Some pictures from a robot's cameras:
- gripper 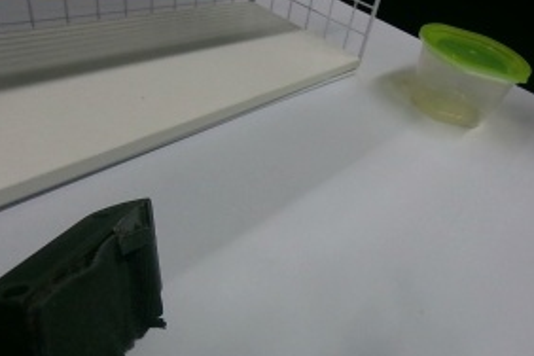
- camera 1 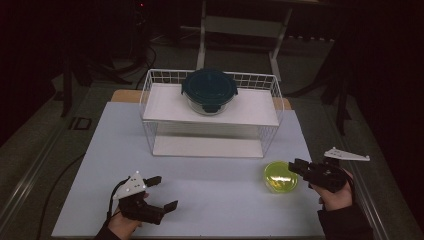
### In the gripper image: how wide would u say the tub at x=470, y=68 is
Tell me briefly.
I'd say 8.1 centimetres.

